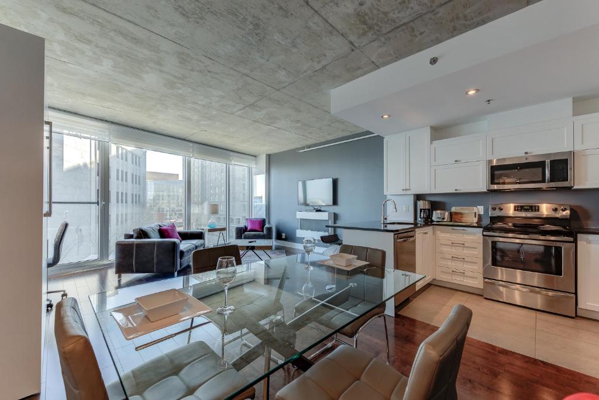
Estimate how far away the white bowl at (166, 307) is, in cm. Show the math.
Edges: (143, 310), (189, 296)
Physical size ≈ 22.7 cm
Size in the image = √((189 - 143)² + (310 - 296)²) = 48 px
Focal length ≈ 240 px
Depth = focal length · physical size / size in the image = 240 · 22.7 / 48 = 113.5 cm
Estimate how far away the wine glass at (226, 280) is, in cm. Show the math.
Edges: (226, 256), (226, 314)
Physical size ≈ 29.3 cm
Size in the image = 314 - 256 = 58 px
Depth = focal length · physical size / size in the image = 240 · 29.3 / 58 = 121.2 cm
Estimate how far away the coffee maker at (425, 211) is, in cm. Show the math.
Edges: (424, 199), (424, 223)
Physical size ≈ 38.5 cm
Size in the image = 223 - 199 = 24 px
Depth = focal length · physical size / size in the image = 240 · 38.5 / 24 = 385.0 cm
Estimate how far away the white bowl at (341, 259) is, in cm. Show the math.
Edges: (329, 256), (355, 260)
Physical size ≈ 21.0 cm
Size in the image = √((355 - 329)² + (260 - 256)²) = 26 px
Depth = focal length · physical size / size in the image = 240 · 21.0 / 26 = 193.8 cm
